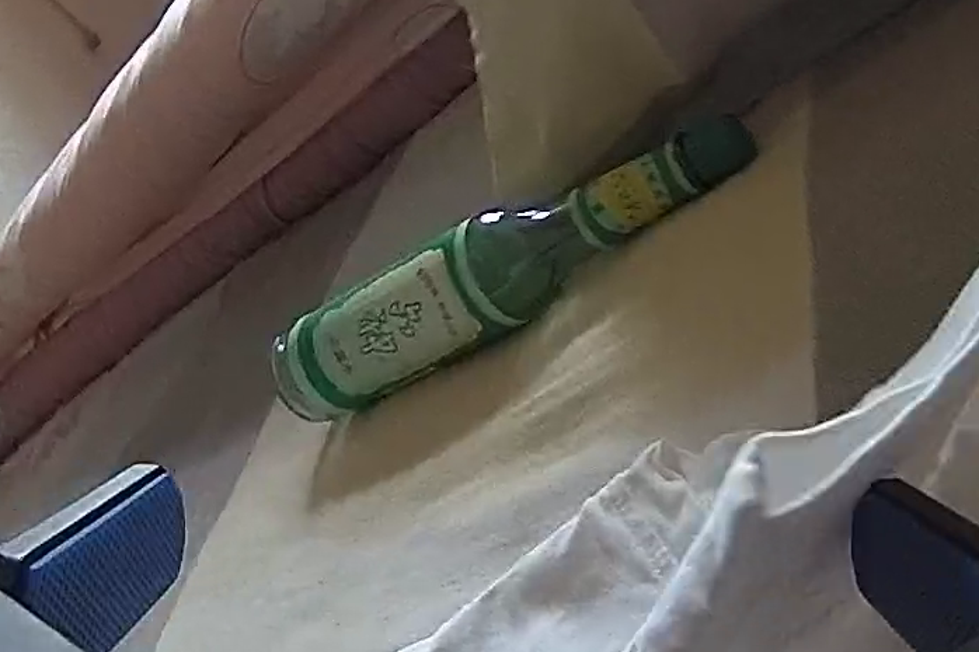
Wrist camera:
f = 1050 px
The breadth of the green bottle is about 0.04 metres.
The camera is separated from the green bottle by 0.40 metres.
